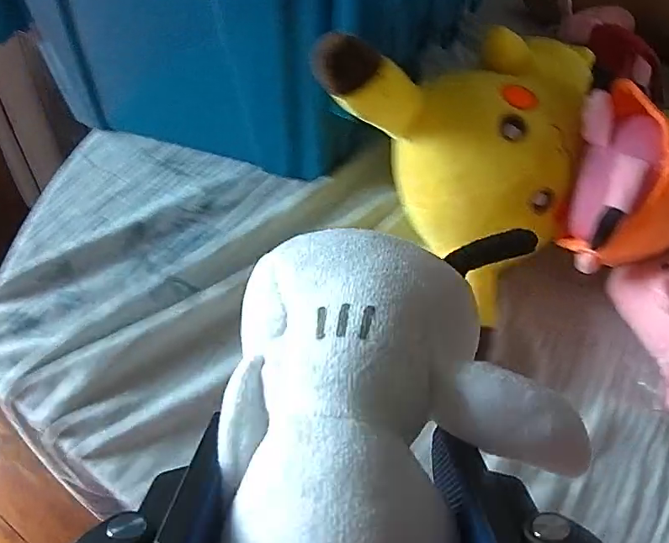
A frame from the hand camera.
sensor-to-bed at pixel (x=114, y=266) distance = 38 centimetres
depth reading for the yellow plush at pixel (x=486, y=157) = 30 centimetres
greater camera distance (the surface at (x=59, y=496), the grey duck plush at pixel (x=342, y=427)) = the surface at (x=59, y=496)
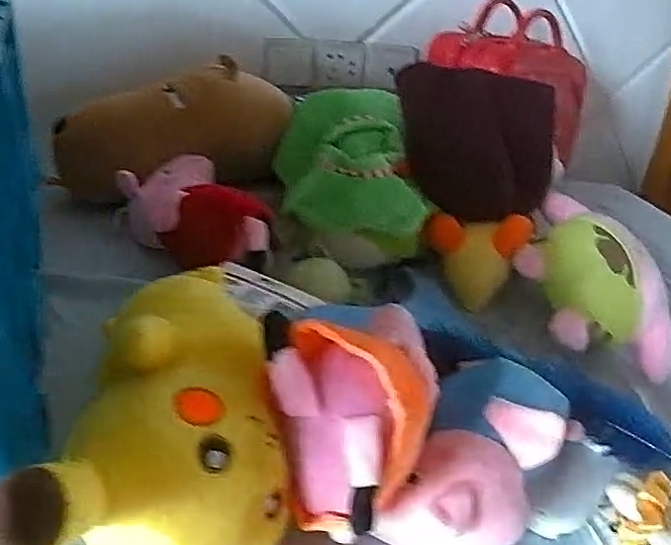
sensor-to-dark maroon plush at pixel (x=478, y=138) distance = 64 centimetres
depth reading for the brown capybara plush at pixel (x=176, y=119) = 68 centimetres
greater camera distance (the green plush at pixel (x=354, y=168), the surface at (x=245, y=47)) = the surface at (x=245, y=47)
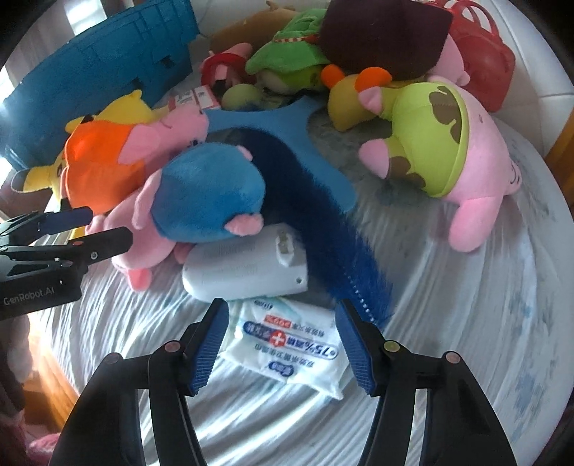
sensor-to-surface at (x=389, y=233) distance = 21 centimetres
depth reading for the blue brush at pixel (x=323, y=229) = 18 centimetres
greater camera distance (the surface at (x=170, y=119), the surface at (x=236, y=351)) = the surface at (x=170, y=119)
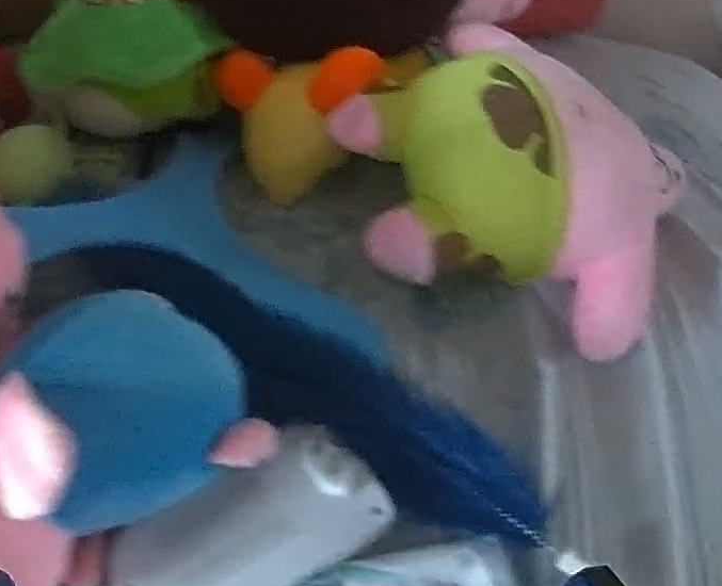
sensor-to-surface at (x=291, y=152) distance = 40 centimetres
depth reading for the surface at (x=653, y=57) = 74 centimetres
